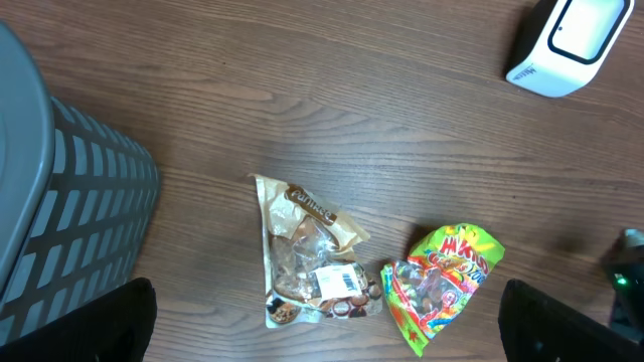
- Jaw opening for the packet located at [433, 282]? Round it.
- Approximately 9 centimeters
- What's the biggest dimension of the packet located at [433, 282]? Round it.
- Approximately 15 centimeters
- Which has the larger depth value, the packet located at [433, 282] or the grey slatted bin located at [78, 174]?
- The packet
